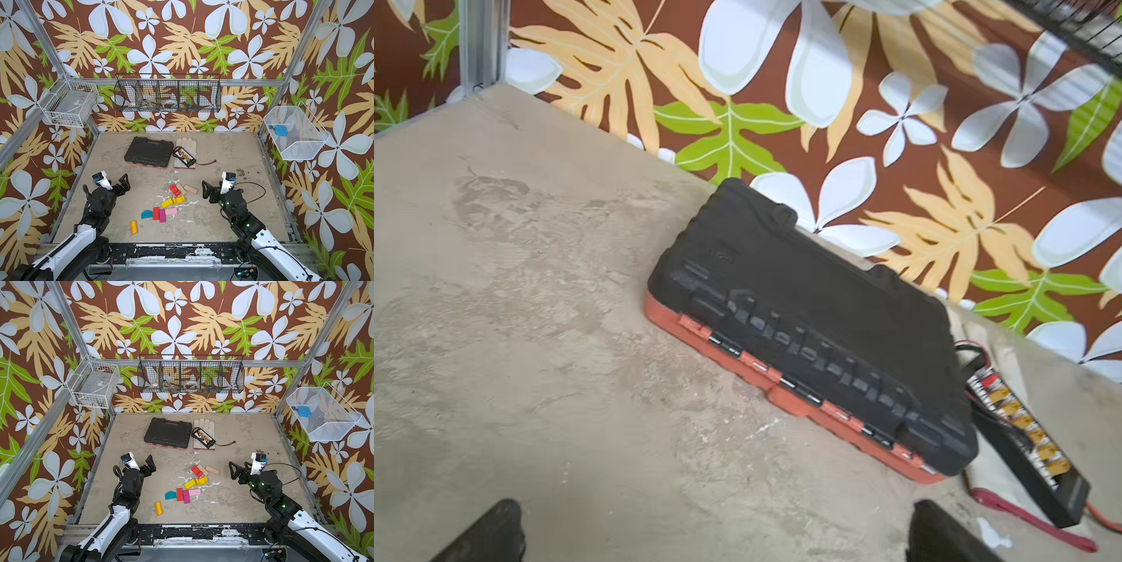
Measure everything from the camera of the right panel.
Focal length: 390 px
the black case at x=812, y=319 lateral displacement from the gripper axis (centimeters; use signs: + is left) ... -7.7
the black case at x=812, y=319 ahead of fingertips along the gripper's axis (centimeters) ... 19.7
